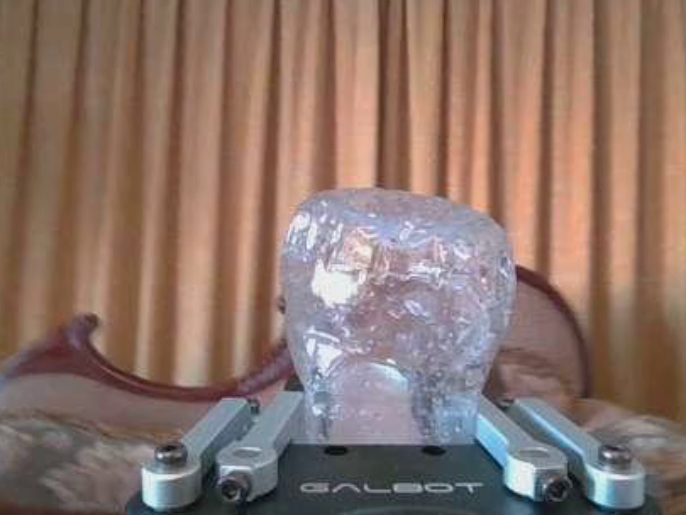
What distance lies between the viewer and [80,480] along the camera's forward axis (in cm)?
149.1

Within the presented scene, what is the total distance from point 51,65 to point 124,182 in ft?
1.671

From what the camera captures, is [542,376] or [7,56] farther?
[7,56]

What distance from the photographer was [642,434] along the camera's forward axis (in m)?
1.387

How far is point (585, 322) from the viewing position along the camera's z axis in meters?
2.342

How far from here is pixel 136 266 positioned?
234.6 cm

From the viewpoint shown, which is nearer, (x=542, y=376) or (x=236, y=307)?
(x=542, y=376)

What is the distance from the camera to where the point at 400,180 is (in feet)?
7.445

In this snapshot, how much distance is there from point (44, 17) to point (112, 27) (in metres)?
0.254

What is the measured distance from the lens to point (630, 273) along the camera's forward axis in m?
2.365

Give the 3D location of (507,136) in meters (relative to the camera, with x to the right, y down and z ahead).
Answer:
(0.595, -0.441, 2.389)

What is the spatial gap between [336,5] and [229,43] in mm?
408

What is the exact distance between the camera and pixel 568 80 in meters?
2.384

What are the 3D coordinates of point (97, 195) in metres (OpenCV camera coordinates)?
(-0.874, -0.223, 2.346)

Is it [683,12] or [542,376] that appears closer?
[542,376]

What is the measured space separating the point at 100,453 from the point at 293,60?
4.833ft

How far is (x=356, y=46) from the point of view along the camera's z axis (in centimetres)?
234.3

